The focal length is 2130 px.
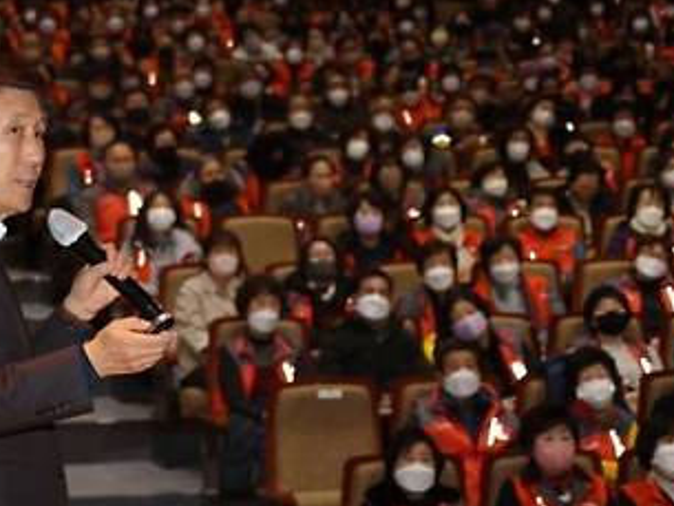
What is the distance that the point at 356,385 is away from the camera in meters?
7.51

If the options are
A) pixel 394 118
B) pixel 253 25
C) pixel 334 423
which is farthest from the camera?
pixel 253 25

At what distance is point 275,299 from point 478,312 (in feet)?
3.14

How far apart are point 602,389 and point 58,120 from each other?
18.6 feet

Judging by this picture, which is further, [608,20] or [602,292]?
[608,20]

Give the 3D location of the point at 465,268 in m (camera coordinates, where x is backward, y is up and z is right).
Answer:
(-9.92, -0.07, 0.59)

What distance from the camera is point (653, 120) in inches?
552

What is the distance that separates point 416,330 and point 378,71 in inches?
270

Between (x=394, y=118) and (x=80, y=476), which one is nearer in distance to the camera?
(x=80, y=476)

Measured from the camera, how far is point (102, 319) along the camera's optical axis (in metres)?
8.19

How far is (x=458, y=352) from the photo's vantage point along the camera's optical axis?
7.47 m

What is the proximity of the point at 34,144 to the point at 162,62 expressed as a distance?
12389 mm

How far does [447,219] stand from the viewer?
33.5 ft

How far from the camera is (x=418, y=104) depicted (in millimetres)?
13853

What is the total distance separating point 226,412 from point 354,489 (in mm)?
1208

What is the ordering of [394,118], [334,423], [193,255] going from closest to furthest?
[334,423] < [193,255] < [394,118]

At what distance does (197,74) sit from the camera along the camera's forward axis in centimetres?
1412

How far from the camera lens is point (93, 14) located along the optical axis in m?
16.3

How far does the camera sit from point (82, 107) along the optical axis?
12.9 m

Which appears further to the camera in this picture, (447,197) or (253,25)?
(253,25)

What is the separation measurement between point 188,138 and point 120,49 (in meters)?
2.38

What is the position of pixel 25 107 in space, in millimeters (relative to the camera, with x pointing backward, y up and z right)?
(-2599, 179, -382)

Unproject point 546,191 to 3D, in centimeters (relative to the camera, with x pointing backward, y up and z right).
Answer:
(-1052, 30, 102)
